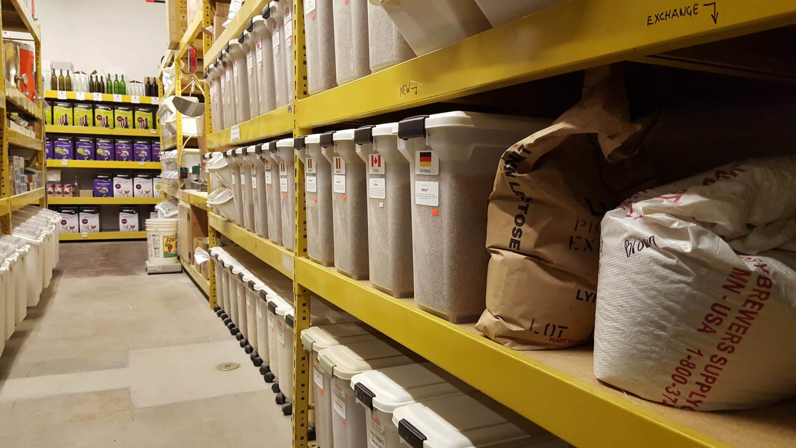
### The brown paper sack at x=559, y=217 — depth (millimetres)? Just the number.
1485

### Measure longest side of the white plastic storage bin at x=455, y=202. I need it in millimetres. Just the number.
511

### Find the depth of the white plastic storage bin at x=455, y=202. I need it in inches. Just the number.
66.9

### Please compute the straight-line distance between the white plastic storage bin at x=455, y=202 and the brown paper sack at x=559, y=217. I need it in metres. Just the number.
0.298

